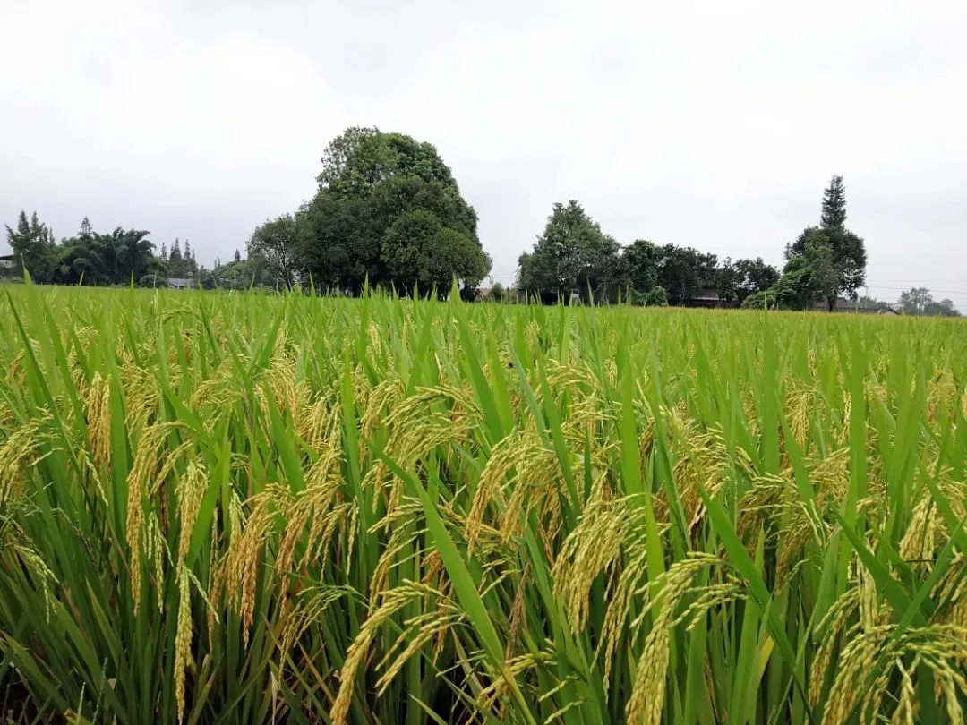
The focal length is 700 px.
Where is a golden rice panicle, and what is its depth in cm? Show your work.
Position in the image: (251, 552)
Endpoints: (243, 641), (272, 484)
Span in the image = √((272 − 243)² + (641 − 484)²) = 160 px
True span ≈ 19.0 cm
Depth = focal length × true span ÷ span in the image = 700 × 19.0 ÷ 160 = 83.1 cm
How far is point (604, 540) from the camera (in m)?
0.804
